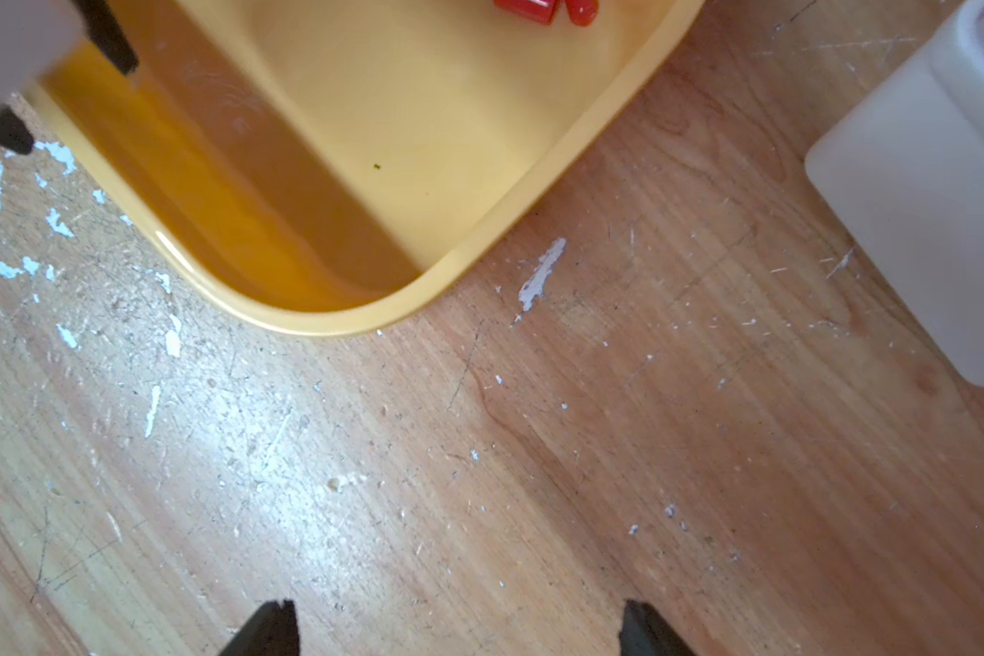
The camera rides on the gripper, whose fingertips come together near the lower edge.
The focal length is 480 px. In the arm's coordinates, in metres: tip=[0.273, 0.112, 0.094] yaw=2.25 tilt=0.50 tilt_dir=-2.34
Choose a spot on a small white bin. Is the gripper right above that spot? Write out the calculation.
Small white bin: at (983, 222)
Spot straight below the gripper: (485, 513)
Offset right in the image ≈ 0.124 m
Offset up in the image ≈ 0.084 m
Image right, in the arm's axes = (cos(yaw), sin(yaw)) = (cos(2.25), sin(2.25)) = (-0.628, 0.778)
Image up, in the arm's axes = (-sin(yaw), cos(yaw)) = (-0.778, -0.628)
Move = offset right × image right + offset up × image up = 0.124 × (-0.628, 0.778) + 0.084 × (-0.778, -0.628) = (-0.143, 0.044) m
Goal = tip + move = (0.273, 0.112) + (-0.143, 0.044) = (0.130, 0.156) m
Distance to move = √((-0.143)² + 0.044²) = 0.150 m
Lined up (within 0.02 m)? 0.150 ≥ 0.02, so no
